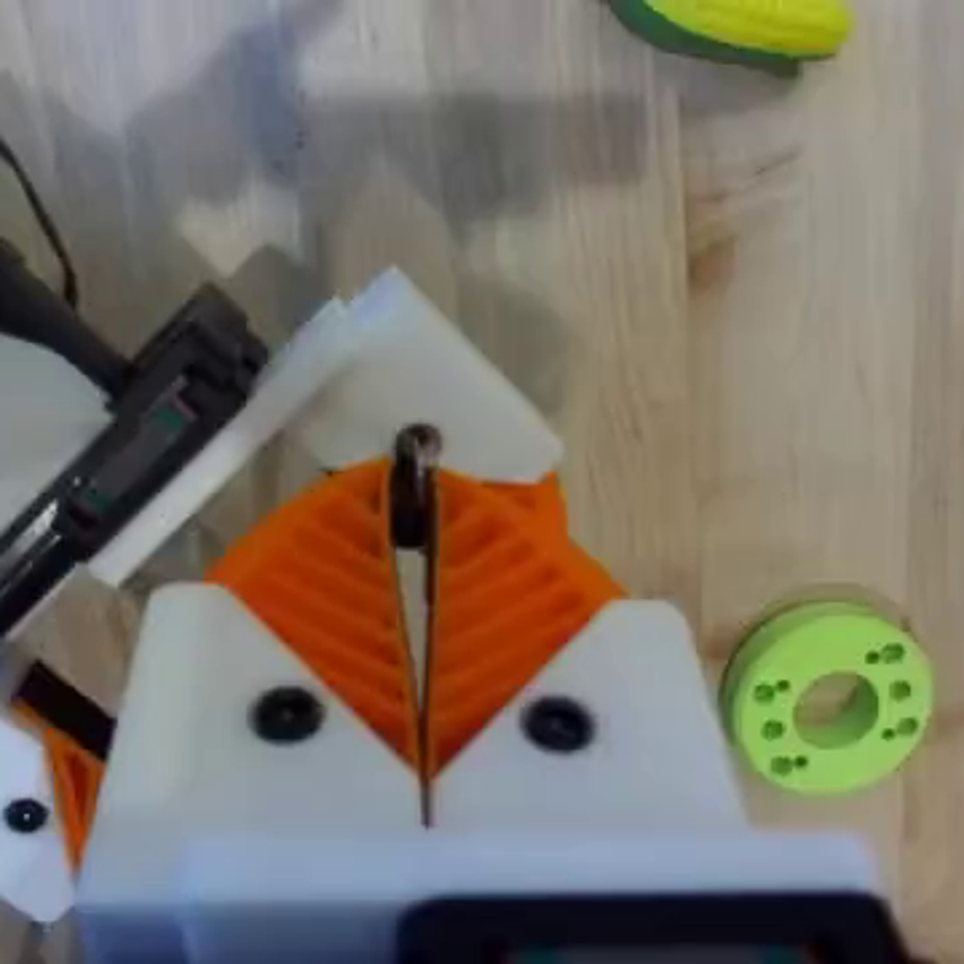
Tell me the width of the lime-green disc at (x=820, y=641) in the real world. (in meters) ~0.086 meters
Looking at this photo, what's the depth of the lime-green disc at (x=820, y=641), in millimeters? ~413 millimeters
